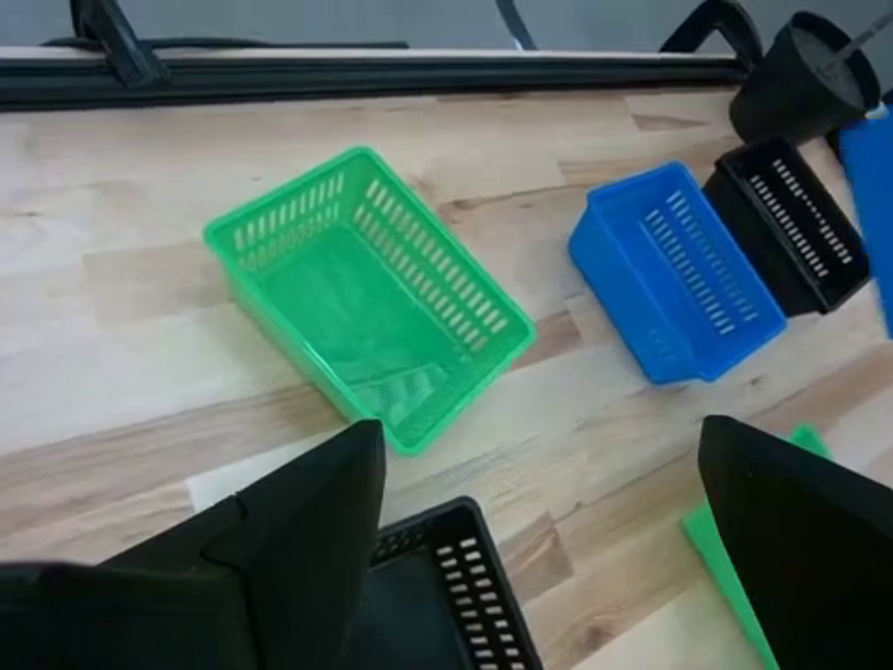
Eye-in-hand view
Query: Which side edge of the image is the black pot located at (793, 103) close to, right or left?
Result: Right
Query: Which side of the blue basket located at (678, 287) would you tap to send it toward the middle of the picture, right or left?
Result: Right
